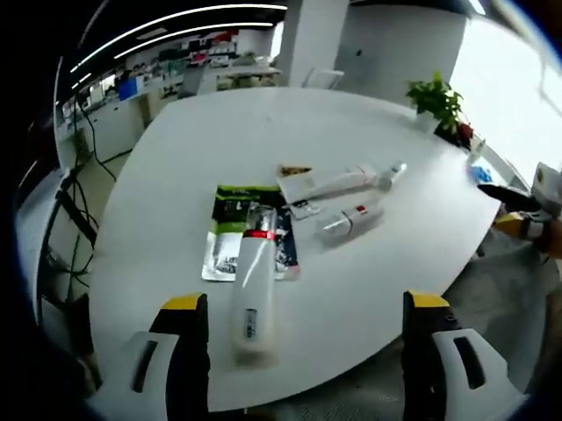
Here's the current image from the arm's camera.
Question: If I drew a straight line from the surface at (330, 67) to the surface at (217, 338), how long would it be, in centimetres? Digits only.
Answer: 314.7

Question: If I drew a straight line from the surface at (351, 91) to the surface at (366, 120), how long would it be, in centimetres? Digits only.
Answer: 261.3

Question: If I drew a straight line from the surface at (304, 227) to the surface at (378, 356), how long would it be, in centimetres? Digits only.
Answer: 19.7

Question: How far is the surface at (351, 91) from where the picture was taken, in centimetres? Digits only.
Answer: 252.7

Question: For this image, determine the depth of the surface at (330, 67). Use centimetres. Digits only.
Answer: 212.1

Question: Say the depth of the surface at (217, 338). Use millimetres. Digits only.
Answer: 149

